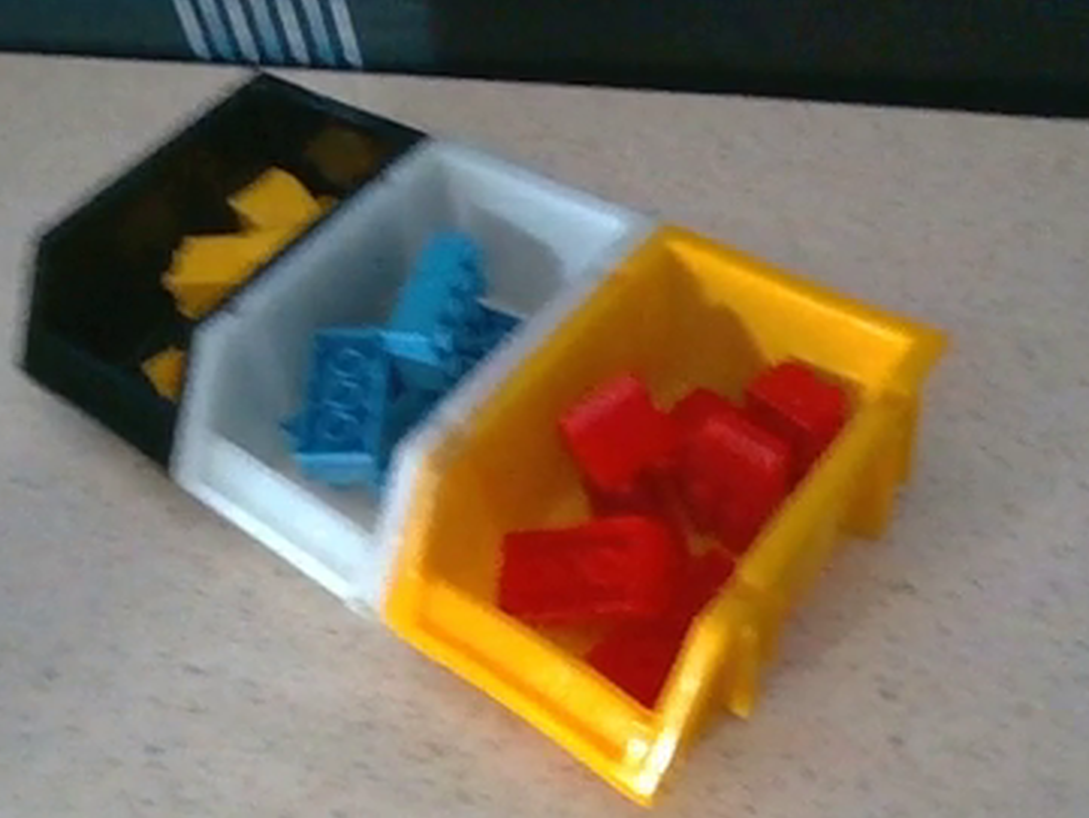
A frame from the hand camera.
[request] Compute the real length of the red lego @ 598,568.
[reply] close to 2.6 inches
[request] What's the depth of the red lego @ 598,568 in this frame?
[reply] 15.9 inches or so.
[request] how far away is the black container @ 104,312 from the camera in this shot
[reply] Estimated at 22.0 inches.
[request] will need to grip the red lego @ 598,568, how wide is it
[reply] About 1.4 inches.
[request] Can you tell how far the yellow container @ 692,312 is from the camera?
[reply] It's about 18.1 inches away.
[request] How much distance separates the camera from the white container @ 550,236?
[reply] It's about 19.3 inches away.
